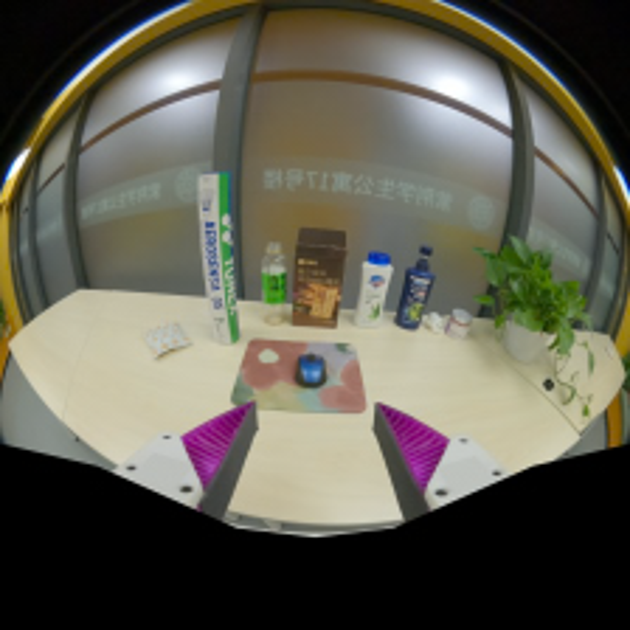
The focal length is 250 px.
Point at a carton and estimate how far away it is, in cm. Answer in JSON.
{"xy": [319, 254], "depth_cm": 54.5}
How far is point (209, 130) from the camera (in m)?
0.550
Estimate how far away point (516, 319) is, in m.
0.448
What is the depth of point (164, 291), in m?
0.861
